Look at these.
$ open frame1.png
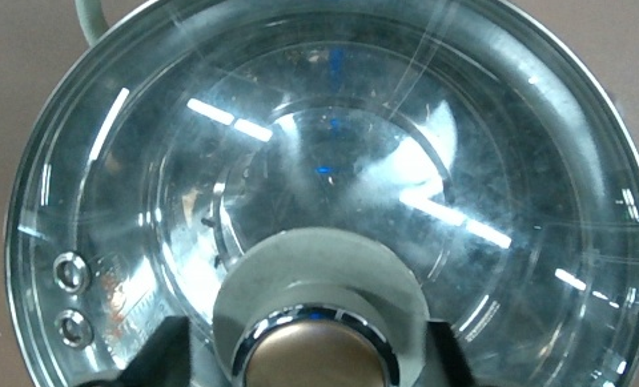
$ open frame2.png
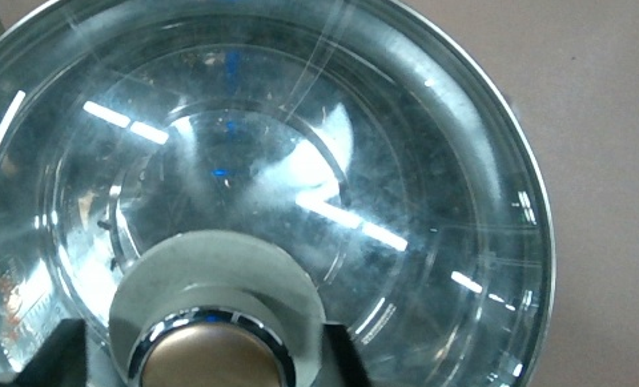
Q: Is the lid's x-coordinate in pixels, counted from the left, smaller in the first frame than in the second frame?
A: no
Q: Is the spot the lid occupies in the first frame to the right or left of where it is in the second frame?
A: right
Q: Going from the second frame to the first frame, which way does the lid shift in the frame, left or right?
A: right
